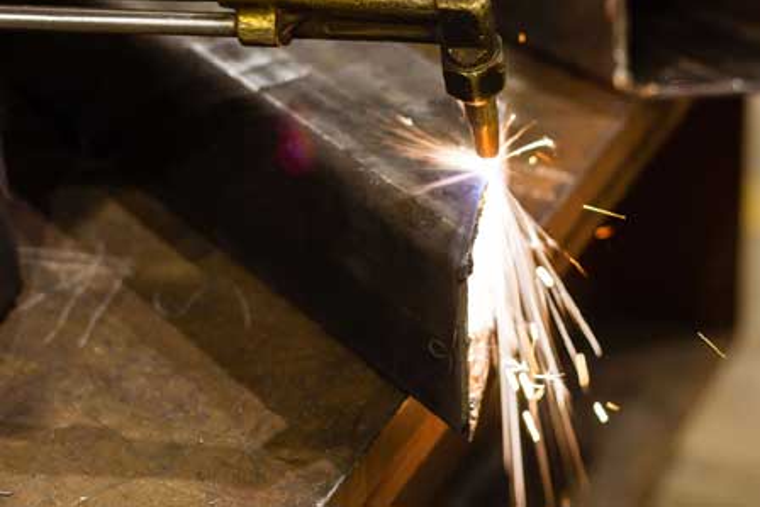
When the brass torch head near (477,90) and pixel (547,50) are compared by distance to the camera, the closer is the brass torch head near (477,90).
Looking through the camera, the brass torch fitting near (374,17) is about 31.6 in away.
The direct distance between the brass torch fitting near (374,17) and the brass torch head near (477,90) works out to 2.4 in.
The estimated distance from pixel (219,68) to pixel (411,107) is 4.2 in.
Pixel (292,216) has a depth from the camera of 36.1 in.
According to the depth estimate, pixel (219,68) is 37.0 in from the camera.
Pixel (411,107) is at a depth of 36.7 in.
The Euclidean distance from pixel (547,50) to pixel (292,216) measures 9.3 in.
